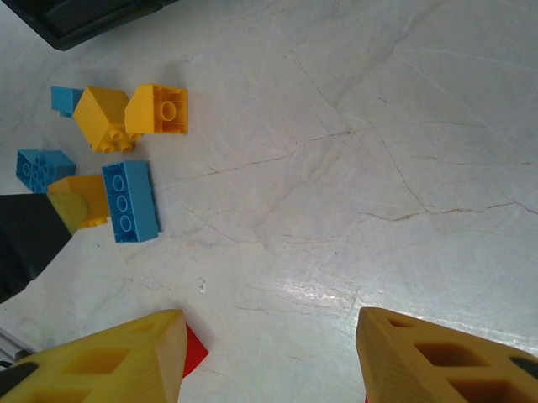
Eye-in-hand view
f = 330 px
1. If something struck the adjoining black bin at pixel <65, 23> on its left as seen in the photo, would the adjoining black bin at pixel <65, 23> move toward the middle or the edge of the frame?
the middle
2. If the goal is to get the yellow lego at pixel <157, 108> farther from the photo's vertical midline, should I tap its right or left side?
right
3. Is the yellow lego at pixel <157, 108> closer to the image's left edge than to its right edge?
yes
